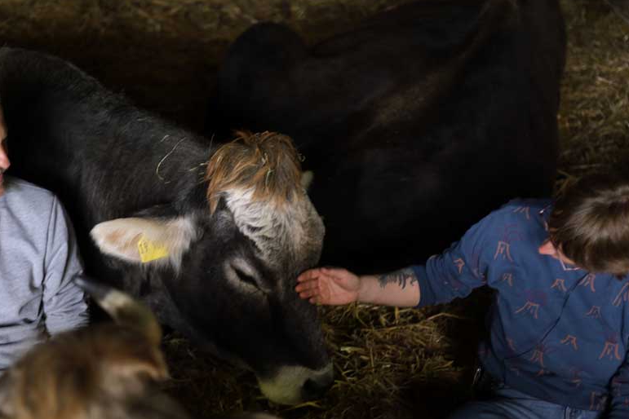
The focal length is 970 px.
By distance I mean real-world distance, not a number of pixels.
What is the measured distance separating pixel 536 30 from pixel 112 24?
347 cm

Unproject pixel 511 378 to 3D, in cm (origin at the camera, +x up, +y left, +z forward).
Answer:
(-69, -80, 402)

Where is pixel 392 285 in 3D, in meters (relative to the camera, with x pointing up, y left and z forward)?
(-0.32, -0.32, 4.08)

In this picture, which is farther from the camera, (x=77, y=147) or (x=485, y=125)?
(x=485, y=125)

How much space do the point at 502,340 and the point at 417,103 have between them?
2.24m

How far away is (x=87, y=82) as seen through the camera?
4.96 metres

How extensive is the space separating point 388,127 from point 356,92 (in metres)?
0.59

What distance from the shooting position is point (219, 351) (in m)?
4.48

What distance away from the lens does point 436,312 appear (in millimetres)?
5321

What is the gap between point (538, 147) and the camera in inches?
240

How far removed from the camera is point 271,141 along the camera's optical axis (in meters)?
4.07

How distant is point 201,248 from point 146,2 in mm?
4881

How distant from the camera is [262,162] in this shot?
4.00m

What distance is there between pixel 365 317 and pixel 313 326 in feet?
3.25

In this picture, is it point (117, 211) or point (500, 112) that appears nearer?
point (117, 211)

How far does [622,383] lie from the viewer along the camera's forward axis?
12.4ft

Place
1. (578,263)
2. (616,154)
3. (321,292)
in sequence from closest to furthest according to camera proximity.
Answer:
(578,263)
(321,292)
(616,154)

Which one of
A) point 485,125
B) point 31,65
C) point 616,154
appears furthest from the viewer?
point 616,154

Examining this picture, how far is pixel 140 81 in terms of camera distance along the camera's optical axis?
23.7ft

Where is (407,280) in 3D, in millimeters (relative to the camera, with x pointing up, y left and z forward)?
(-297, -389, 4099)

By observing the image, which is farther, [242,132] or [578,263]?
[242,132]

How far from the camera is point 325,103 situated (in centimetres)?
624

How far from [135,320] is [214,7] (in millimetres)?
6677
